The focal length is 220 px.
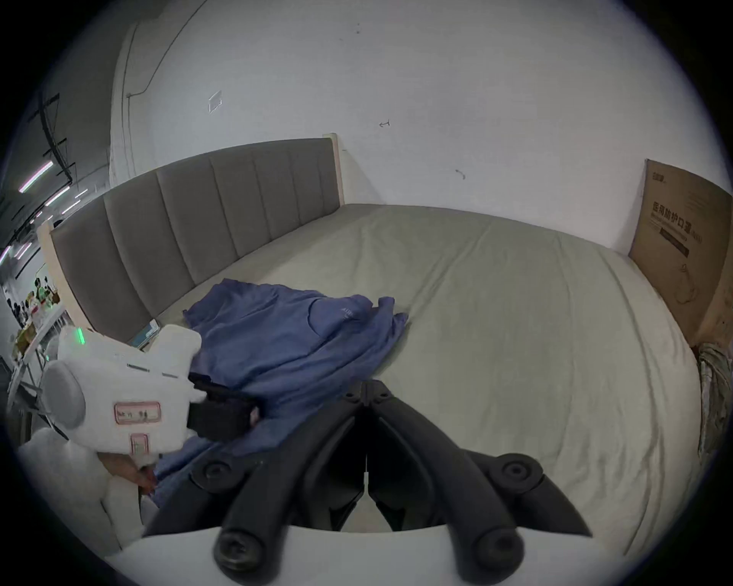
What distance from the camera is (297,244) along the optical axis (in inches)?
24.90

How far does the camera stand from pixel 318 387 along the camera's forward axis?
0.226 metres

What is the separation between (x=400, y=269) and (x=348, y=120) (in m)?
0.864

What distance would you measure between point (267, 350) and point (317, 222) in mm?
653

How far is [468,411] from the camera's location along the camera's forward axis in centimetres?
19.7

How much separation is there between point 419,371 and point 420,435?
19.9cm

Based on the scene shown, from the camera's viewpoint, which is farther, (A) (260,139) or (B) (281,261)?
(A) (260,139)

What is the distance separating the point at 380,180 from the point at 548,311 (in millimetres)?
890

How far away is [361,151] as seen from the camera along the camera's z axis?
888mm

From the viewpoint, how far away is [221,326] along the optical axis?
1.093 ft

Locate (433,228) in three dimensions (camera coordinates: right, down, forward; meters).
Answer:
(0.217, -0.210, 0.657)

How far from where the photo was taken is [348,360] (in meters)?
0.255

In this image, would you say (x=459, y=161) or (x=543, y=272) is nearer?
(x=543, y=272)

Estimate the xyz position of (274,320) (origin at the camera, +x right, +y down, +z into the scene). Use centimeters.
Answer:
(-15.4, 4.5, 34.1)

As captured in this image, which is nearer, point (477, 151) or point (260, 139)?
point (477, 151)

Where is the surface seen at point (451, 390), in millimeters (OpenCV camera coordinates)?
(98, 112, 222)

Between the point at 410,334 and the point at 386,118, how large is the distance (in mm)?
937

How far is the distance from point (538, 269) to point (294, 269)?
23.17 inches

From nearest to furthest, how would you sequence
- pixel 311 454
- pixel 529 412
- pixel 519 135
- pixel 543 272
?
pixel 311 454
pixel 529 412
pixel 543 272
pixel 519 135

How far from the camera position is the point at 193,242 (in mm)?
461

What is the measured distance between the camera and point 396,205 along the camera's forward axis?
3.102 feet

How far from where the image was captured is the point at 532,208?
2.242ft

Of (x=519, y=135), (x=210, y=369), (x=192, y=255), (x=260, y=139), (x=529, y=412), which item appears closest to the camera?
(x=529, y=412)
